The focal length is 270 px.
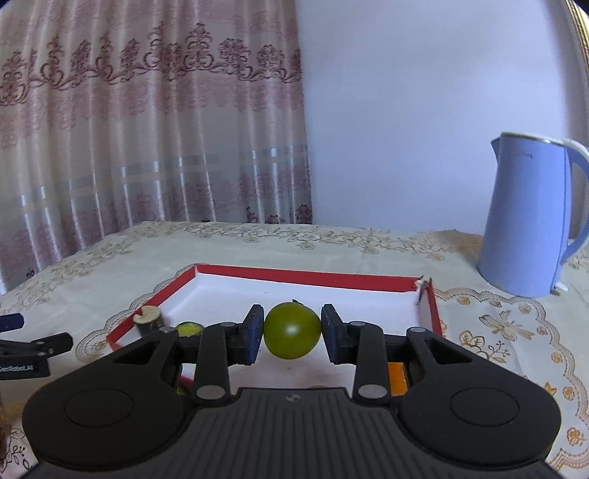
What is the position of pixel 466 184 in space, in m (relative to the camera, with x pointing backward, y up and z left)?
(-0.831, 0.218, -0.626)

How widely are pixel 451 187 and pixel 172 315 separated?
96.9 cm

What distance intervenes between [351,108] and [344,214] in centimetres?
48.7

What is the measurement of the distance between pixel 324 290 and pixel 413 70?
0.940 m

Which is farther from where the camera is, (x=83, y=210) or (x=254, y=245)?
(x=83, y=210)

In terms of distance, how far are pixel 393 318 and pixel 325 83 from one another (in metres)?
1.138

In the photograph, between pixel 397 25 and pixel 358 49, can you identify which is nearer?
pixel 397 25

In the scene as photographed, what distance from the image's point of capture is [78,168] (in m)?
0.675

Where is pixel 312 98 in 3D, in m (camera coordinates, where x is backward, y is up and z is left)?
(-1.168, 0.691, -0.097)

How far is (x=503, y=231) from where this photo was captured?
1.028 ft

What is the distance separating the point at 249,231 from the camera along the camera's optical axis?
61.6cm

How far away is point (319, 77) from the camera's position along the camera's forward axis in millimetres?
1103

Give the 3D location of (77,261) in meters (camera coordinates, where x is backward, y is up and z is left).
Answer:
(-0.519, -0.038, 0.521)

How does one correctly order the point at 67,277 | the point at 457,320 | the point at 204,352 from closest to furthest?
the point at 204,352
the point at 457,320
the point at 67,277

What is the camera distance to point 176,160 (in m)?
0.956

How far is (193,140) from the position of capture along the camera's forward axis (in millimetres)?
947

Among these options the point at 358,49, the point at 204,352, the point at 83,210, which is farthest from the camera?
the point at 358,49

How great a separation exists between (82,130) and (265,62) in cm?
83.2

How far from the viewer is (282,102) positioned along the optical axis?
1183mm

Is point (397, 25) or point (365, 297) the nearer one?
point (365, 297)

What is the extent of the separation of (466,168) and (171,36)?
4.008ft

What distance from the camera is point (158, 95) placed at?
2.618 feet

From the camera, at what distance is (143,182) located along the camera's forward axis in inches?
34.38
